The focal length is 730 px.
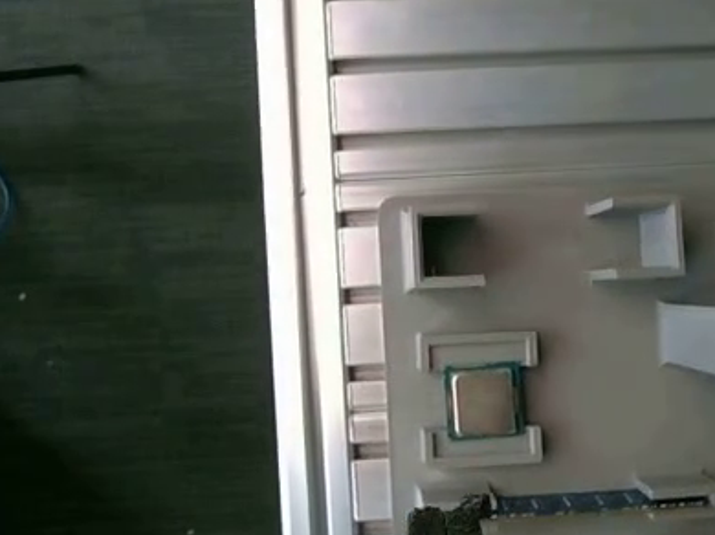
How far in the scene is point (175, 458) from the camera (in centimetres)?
123.3

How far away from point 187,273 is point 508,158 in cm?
93.4

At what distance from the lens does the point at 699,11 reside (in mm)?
377

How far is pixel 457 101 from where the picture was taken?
0.379m

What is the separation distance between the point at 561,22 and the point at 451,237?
130 mm

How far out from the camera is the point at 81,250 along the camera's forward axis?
1.246 meters

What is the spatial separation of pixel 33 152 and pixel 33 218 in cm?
11.2

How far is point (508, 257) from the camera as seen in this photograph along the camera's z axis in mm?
370

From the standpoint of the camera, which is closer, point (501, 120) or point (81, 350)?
point (501, 120)

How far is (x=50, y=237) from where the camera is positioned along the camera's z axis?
4.096 feet

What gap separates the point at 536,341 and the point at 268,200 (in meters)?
0.154

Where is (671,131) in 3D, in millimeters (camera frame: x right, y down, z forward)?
(168, -73, 377)

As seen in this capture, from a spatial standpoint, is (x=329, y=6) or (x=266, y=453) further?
(x=266, y=453)

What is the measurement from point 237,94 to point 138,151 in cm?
19.3

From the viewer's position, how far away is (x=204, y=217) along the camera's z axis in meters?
1.237

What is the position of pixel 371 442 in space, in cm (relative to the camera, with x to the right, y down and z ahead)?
(0.8, 9.0, 37.7)

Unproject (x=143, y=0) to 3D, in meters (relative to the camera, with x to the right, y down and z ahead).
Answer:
(-0.363, -0.455, 1.247)

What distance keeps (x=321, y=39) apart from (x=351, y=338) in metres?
0.157

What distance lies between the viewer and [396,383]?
370 mm

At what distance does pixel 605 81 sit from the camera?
378 millimetres

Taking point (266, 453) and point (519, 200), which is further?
point (266, 453)
